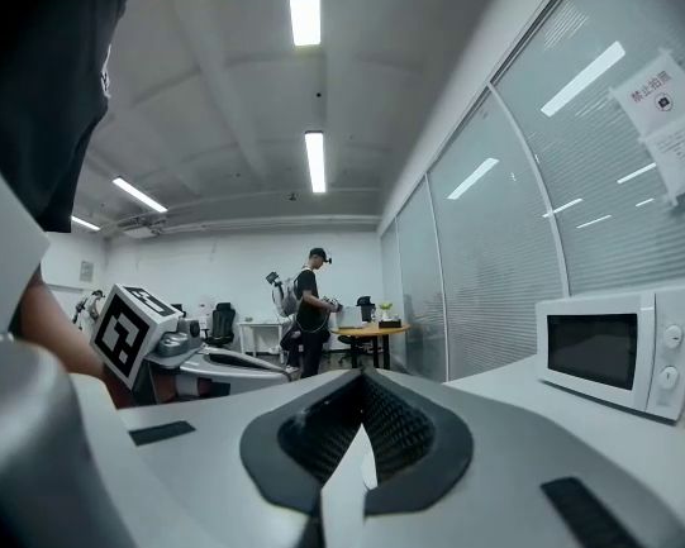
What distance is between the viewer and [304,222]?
3.50 metres

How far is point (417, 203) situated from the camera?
2.01 meters

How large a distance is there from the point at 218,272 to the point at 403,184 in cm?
378.0

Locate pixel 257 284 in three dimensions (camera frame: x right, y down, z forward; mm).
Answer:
(-1651, 195, 3610)

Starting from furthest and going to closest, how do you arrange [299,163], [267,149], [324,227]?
[324,227]
[299,163]
[267,149]

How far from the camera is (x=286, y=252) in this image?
3734 mm

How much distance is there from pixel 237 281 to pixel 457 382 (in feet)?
13.00

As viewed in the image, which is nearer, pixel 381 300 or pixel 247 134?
pixel 247 134

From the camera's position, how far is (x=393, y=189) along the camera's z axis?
2.80 m

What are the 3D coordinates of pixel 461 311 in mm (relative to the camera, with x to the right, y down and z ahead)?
(904, 294, 1284)

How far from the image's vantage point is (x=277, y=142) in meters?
2.74

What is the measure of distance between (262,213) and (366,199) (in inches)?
87.33

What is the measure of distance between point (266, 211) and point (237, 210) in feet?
2.26

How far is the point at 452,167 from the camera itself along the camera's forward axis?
4.247ft

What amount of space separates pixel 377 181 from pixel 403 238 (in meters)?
1.76

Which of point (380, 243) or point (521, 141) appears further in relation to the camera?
point (380, 243)

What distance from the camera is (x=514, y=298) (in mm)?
795

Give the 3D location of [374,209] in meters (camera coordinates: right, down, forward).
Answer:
(0.657, -1.377, 3.906)

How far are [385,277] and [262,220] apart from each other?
8.254ft

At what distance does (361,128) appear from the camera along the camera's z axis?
2412 mm

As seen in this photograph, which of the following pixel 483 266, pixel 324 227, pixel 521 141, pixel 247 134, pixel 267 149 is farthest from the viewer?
pixel 324 227

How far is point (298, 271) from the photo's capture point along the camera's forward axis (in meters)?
3.67

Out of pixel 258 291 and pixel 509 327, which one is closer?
pixel 509 327
